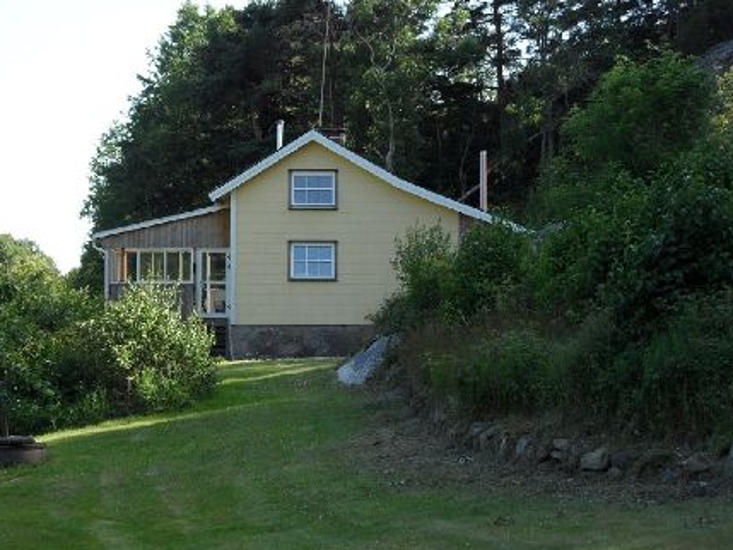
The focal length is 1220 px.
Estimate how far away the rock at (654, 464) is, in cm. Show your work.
Opposite edges: (635, 466), (673, 460)
True size ≈ 34.6 cm
Apparent size = √((673 - 635)² + (466 - 460)²) = 38 px
Distance from the camera = focal length × true size / apparent size = 1220 × 34.6 / 38 = 1110.8 cm
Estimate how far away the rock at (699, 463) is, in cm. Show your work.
Opposite edges: (682, 469), (713, 460)
True size ≈ 28.2 cm
Apparent size = √((713 - 682)² + (469 - 460)²) = 32 px
Distance from the camera = focal length × true size / apparent size = 1220 × 28.2 / 32 = 1075.1 cm
